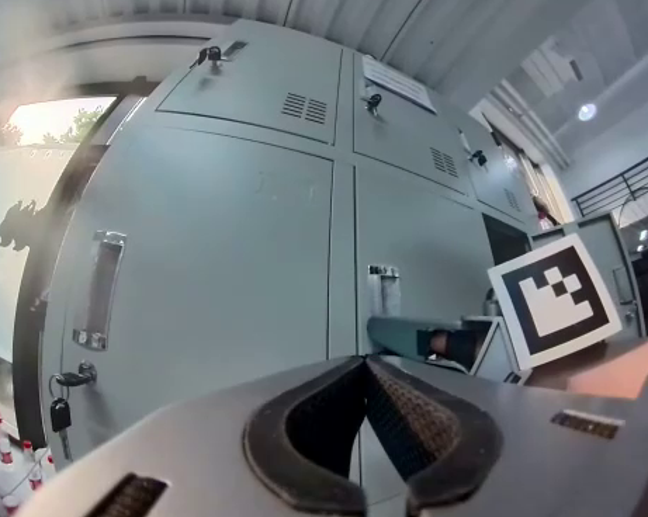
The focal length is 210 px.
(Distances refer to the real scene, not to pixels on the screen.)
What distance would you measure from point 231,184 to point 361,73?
17.07 inches

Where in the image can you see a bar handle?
(101, 288)

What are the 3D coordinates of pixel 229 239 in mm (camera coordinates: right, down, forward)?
(-93, -18, 206)

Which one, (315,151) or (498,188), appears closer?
(315,151)

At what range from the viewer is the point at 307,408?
2.61 inches

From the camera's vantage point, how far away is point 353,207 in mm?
260

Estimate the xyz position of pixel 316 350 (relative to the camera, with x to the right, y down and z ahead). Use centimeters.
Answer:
(-0.8, 8.7, 19.3)

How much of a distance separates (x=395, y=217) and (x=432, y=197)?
0.102 m

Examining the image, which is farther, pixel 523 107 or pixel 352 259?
pixel 523 107

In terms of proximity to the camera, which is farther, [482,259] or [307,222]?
[482,259]

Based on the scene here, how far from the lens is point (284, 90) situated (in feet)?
0.987

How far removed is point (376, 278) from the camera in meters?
0.235

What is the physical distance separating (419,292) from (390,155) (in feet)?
0.758

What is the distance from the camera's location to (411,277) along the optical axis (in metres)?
0.251

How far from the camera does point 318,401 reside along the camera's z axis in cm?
7.2

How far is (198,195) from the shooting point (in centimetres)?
21.0

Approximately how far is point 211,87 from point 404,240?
37.1 centimetres

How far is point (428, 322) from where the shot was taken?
0.446 ft

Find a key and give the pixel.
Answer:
(59, 412)
